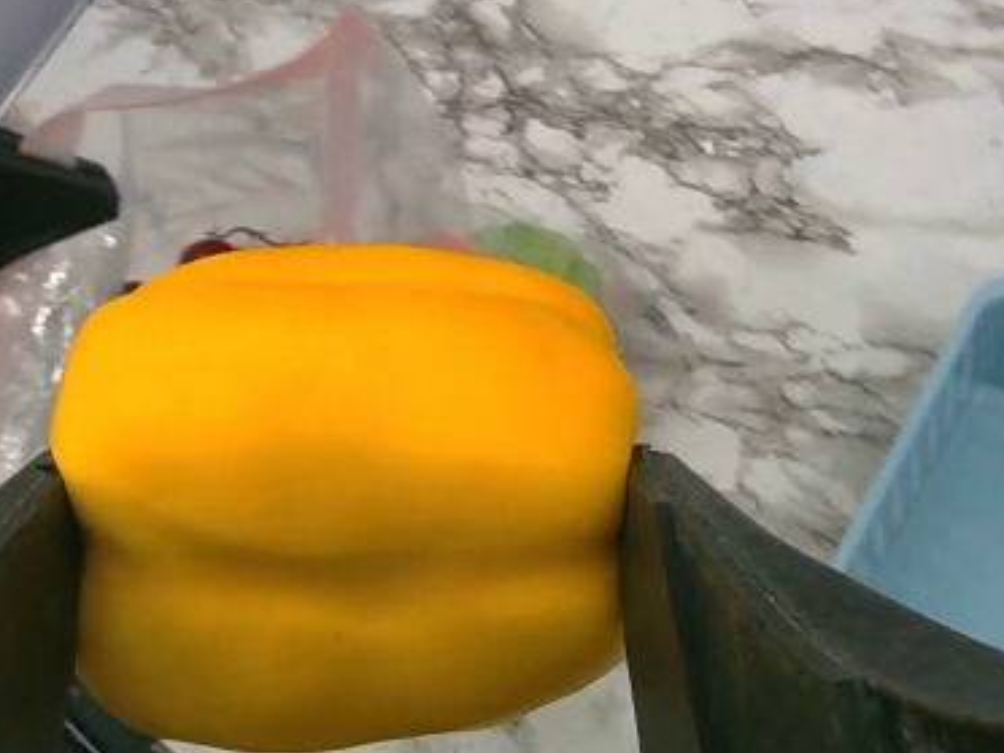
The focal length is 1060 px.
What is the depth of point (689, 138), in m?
0.542
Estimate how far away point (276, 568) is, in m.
0.129
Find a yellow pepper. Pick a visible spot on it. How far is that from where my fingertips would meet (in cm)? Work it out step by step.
Where the fingertips would meet: pixel (376, 476), depth ≈ 14.9 cm
Yellow pepper: pixel (341, 457), depth ≈ 12.7 cm
Ahead = object depth - fingertip depth = 12.7 - 14.9 = -2.2 cm
Right of the fingertips ≈ -0.3 cm
Down from the fingertips ≈ -0.5 cm
Distance = √(ahead² + right² + down²) = √((-2.2)² + (-0.3)² + (-0.5)²) = 2.3 cm
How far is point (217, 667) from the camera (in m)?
0.128
